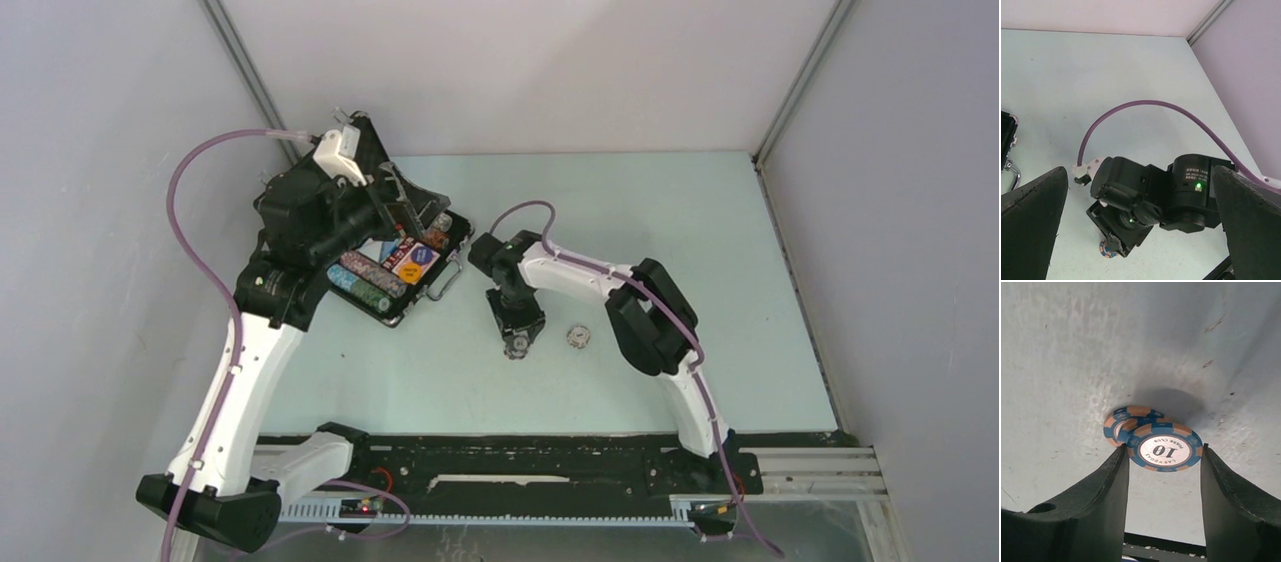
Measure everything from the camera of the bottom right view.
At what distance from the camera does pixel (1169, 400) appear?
About 14.1 cm
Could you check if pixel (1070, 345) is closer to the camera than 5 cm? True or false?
False
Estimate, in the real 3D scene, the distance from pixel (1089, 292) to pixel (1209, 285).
About 4.4 cm
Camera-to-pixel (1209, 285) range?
About 9.6 cm
